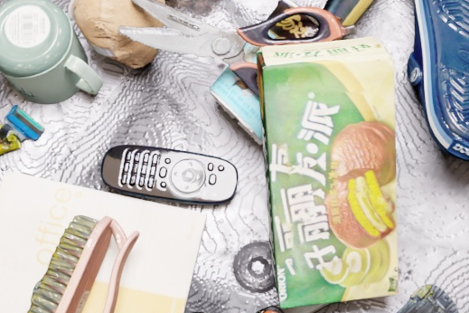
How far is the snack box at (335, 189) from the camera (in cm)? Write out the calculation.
Opposite edges: (323, 42), (344, 302)
Physical size ≈ 23.7 cm
Apparent size = √((344 − 323)² + (302 − 42)²) = 261 px
Focal length ≈ 830 px
Depth = focal length × physical size ÷ apparent size = 830 × 23.7 ÷ 261 = 75.4 cm
